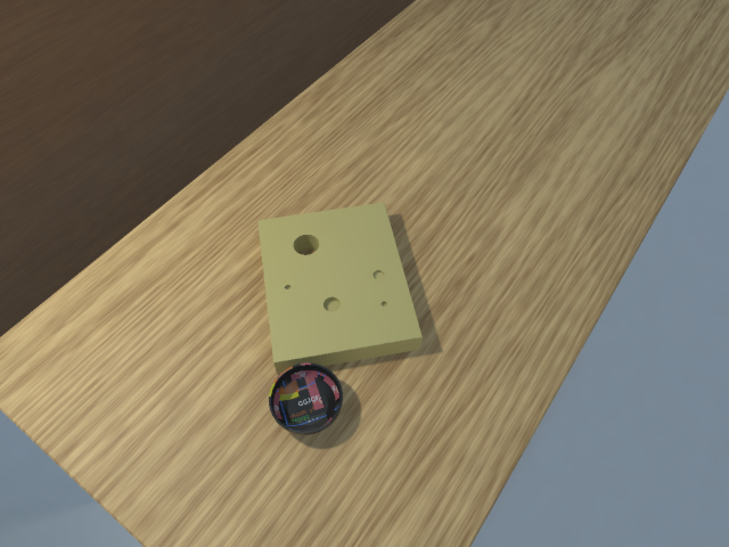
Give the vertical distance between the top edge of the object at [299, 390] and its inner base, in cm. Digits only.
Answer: 2.5
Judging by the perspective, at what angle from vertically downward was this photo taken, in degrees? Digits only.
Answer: 34
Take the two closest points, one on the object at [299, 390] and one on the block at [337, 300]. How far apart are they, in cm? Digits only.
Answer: 0.5
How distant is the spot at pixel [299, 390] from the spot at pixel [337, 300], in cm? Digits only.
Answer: 11.5
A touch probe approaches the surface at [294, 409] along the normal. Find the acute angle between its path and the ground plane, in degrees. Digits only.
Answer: 89
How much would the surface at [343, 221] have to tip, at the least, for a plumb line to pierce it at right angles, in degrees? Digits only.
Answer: 0
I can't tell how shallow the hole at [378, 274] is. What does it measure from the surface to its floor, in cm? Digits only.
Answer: 0.5
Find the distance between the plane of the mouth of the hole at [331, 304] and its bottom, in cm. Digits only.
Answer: 0.7
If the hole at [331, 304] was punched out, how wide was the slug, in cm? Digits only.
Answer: 2.1
